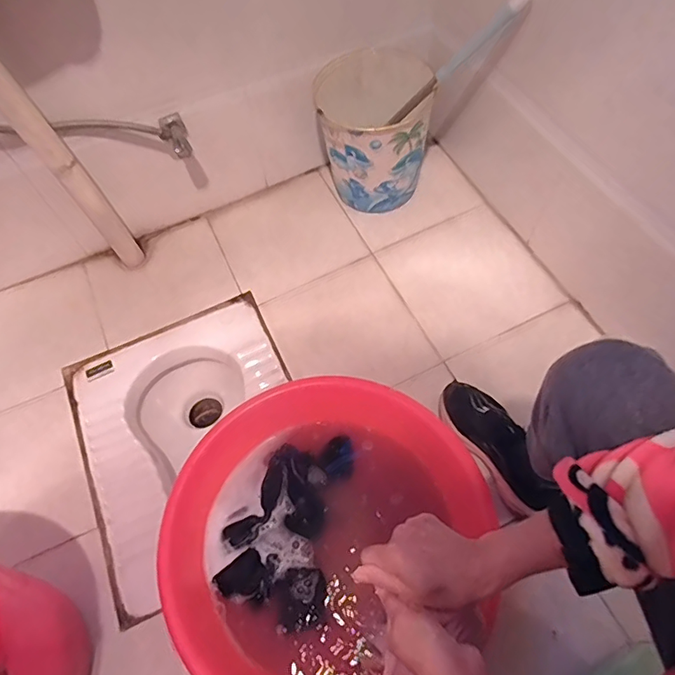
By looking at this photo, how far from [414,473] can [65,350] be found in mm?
798

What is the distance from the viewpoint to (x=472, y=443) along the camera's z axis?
861 mm

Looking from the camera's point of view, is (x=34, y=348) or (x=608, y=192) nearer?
(x=608, y=192)

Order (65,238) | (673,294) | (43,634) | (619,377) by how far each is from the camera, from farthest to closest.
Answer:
1. (65,238)
2. (673,294)
3. (43,634)
4. (619,377)

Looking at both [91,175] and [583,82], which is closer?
[583,82]

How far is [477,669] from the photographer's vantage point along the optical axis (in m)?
0.395

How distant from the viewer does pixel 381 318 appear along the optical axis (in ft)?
3.458

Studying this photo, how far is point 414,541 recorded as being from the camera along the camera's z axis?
45.8 centimetres

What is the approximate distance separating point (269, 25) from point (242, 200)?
43.6 cm

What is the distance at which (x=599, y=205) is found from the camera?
875 mm

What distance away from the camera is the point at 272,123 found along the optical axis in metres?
1.110

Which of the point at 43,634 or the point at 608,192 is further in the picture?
the point at 608,192

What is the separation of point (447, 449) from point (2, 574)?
2.195 ft

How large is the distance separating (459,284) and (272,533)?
0.638 meters

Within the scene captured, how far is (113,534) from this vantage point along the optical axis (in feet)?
2.857

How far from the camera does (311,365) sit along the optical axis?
3.284 feet

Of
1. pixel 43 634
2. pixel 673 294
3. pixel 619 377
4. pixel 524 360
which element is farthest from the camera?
pixel 524 360

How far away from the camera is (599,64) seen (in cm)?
75.9

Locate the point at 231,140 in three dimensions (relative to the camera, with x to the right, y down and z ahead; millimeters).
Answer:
(-238, -444, 1096)

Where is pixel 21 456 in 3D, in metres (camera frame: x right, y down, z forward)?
(-0.617, 0.233, 0.953)

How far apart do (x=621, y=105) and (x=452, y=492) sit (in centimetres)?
65.7

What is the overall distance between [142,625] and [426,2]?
1332 mm

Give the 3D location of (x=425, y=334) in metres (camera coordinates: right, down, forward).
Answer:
(0.185, -0.006, 1.023)
